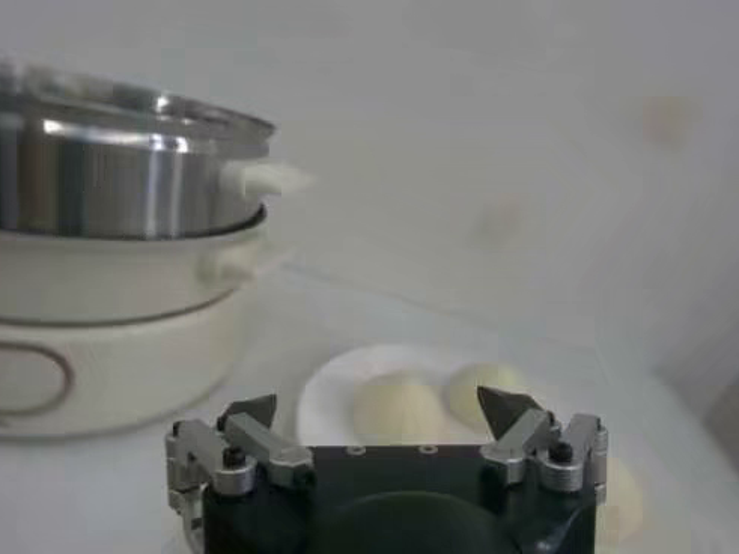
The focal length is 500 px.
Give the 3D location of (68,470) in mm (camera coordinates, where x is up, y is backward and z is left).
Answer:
(-118, -293, 184)

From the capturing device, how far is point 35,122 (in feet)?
0.787

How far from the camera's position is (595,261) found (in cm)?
65.4

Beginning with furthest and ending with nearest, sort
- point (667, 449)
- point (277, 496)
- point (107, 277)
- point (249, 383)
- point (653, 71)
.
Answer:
point (653, 71), point (667, 449), point (249, 383), point (107, 277), point (277, 496)

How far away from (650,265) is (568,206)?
0.129 metres

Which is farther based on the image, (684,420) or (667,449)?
(684,420)

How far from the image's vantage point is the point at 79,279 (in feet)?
0.901

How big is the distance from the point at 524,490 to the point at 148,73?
0.767 metres

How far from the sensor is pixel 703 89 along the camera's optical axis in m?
0.593

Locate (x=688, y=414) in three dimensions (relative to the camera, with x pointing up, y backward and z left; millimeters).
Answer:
(-178, -643, -413)

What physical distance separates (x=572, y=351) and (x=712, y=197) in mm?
254

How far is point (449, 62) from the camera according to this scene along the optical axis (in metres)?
0.644

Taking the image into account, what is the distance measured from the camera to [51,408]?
0.292m

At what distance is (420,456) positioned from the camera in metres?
0.162

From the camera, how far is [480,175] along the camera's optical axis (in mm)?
662

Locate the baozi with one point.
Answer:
(399,407)

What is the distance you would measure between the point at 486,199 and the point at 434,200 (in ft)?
0.228
